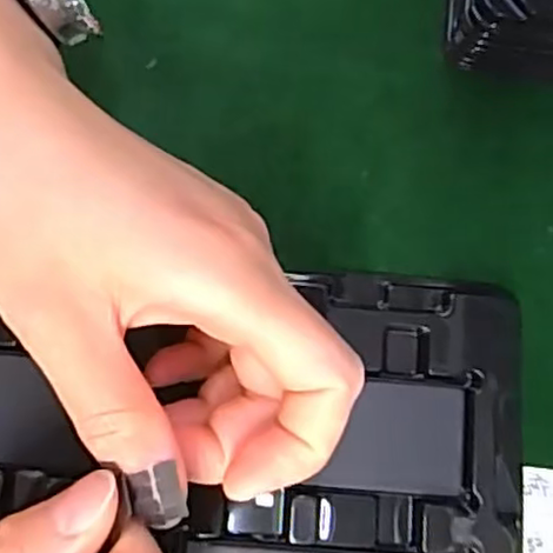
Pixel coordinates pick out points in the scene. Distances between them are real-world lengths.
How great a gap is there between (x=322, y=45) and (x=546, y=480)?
18.1 cm

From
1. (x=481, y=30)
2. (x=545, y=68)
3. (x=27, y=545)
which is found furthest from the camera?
(x=545, y=68)

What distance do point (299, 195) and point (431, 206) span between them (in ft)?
0.17

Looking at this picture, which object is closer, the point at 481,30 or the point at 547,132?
the point at 481,30

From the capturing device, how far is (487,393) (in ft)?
0.89

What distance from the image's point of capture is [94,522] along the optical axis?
7.11 inches

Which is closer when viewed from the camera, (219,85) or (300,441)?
(300,441)

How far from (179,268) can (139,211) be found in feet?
0.06

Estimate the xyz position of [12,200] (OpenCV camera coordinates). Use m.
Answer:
(-0.064, -0.019, 0.178)

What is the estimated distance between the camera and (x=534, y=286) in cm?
27.7

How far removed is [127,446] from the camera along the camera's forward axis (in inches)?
7.21

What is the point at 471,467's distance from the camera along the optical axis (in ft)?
0.88

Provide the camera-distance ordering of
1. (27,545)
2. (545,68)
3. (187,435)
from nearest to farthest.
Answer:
(27,545), (187,435), (545,68)

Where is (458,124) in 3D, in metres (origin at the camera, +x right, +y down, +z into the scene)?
(0.070, -0.059, 0.279)

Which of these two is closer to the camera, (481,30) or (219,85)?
(481,30)

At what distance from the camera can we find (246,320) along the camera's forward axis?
180 millimetres

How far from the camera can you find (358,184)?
27.9 cm

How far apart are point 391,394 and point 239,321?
4.26 inches

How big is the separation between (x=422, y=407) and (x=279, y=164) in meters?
0.10

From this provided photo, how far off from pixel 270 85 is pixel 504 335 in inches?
5.05

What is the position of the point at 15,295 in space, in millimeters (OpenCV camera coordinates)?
(-62, 4, 180)

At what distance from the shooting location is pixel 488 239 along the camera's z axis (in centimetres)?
27.8

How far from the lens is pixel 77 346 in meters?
0.18
